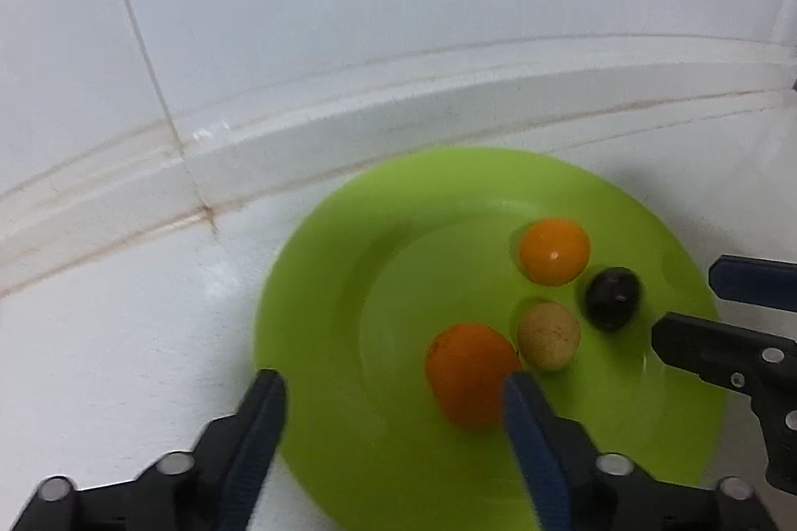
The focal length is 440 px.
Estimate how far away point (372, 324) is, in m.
0.198
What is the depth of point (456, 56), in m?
0.247
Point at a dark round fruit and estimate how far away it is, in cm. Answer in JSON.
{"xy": [614, 296], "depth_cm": 17.9}
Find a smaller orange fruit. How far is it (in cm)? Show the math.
Position in the image: (554, 249)
Edge pixels: (553, 218), (553, 286)
Span in pixels = 286 - 218 = 68 px
Actual span ≈ 3.2 cm
Distance from the camera = focal length · actual span / span in pixels = 440 · 3.2 / 68 = 20.7 cm
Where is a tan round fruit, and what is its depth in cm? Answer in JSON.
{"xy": [549, 332], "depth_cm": 17.2}
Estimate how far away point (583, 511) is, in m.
0.068
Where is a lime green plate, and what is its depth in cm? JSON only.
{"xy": [327, 282], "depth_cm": 20.3}
